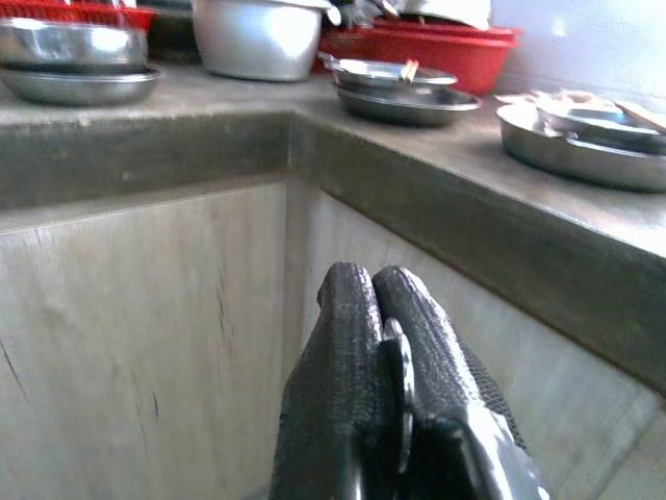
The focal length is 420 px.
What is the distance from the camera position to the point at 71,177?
15.19 inches

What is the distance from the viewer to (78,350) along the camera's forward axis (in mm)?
466

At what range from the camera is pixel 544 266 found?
11.05 inches

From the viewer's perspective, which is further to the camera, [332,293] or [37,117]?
[37,117]

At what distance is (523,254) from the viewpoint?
0.291 metres

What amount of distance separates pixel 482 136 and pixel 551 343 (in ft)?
0.730

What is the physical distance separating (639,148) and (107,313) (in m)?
0.519

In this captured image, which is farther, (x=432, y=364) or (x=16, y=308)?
(x=16, y=308)

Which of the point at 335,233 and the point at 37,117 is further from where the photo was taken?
the point at 335,233

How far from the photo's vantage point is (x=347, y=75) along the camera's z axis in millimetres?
447

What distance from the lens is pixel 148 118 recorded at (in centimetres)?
40.2

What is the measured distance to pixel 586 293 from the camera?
10.39 inches

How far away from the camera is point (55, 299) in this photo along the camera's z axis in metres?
0.427

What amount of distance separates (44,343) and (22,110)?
0.233 meters

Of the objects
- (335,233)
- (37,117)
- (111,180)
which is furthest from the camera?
(335,233)

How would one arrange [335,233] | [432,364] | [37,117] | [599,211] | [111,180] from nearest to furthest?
[432,364] < [599,211] < [37,117] < [111,180] < [335,233]

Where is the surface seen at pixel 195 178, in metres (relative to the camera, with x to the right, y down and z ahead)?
(-0.150, -0.071, 0.457)

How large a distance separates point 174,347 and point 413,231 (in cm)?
35.2

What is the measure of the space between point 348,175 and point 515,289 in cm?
19.7

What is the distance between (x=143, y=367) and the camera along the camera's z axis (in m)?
0.526

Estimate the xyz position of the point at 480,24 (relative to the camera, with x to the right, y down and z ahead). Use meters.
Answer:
(0.234, -0.351, 0.674)

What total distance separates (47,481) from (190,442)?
18.1 centimetres

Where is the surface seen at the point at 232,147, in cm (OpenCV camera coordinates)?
(-11.2, -10.7, 46.8)
